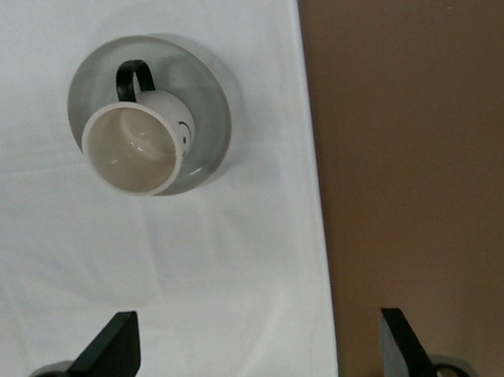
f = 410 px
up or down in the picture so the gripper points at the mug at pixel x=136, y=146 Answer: up
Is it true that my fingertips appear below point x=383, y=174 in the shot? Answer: yes
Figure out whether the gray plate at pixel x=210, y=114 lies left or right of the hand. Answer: left
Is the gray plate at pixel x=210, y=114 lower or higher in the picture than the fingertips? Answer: higher
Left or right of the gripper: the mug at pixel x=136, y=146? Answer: left
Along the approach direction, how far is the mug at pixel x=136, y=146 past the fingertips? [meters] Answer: around 0.321 metres
